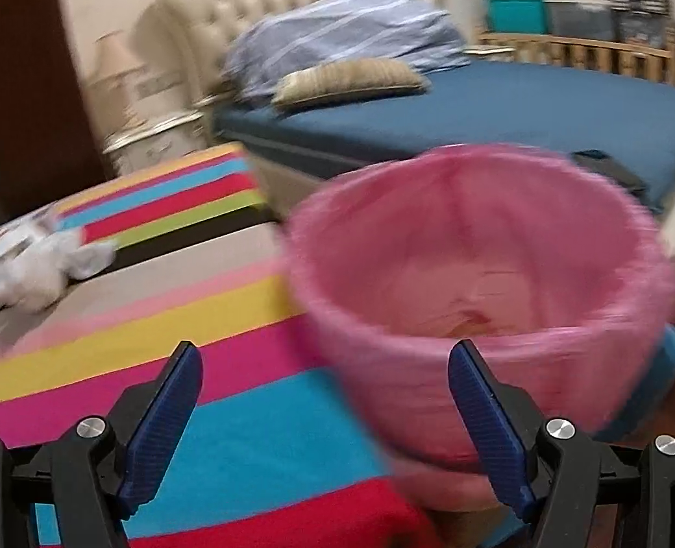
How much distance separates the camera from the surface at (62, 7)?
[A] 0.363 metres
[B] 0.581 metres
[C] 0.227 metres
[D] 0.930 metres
B
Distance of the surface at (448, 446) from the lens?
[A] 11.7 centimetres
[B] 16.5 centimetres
B
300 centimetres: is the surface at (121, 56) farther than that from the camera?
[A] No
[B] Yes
A
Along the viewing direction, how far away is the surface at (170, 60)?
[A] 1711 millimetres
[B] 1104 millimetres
A
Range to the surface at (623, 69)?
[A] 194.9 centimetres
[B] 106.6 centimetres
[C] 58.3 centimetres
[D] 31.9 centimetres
A
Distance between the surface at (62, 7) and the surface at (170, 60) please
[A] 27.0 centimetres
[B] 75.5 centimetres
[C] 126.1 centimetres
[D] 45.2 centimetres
C
